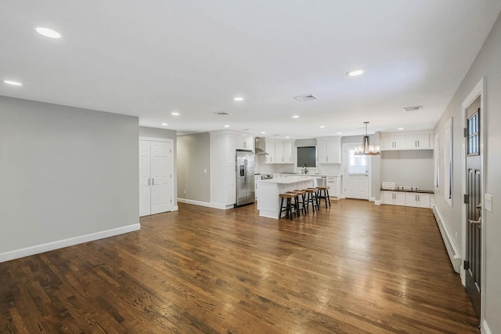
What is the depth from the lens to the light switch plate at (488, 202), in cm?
184.8
